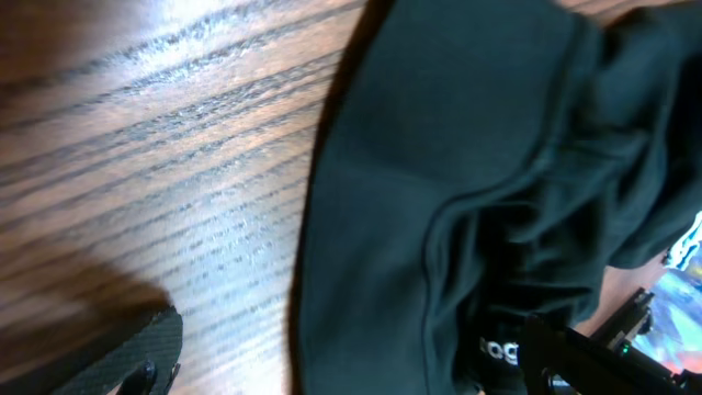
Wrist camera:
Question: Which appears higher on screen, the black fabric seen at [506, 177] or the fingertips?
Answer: the black fabric seen at [506, 177]

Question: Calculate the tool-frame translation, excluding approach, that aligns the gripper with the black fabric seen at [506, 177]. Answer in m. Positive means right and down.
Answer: (+0.055, -0.024)

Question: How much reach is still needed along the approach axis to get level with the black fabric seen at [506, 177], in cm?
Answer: 4.6

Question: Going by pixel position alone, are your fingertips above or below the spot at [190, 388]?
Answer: above

